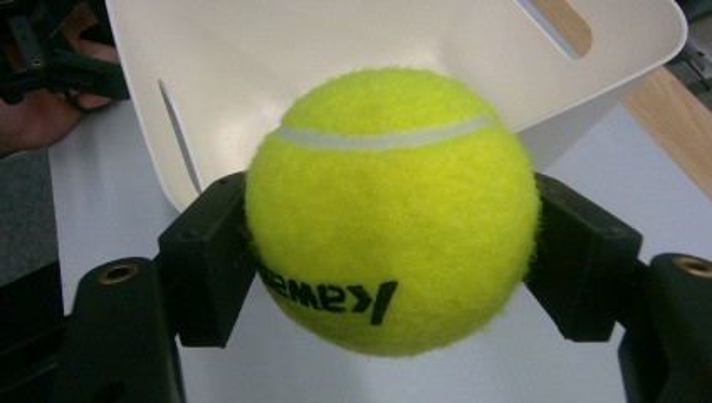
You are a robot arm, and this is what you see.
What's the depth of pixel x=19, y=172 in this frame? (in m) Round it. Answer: 1.05
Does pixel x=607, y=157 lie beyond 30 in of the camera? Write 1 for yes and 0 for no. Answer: 0
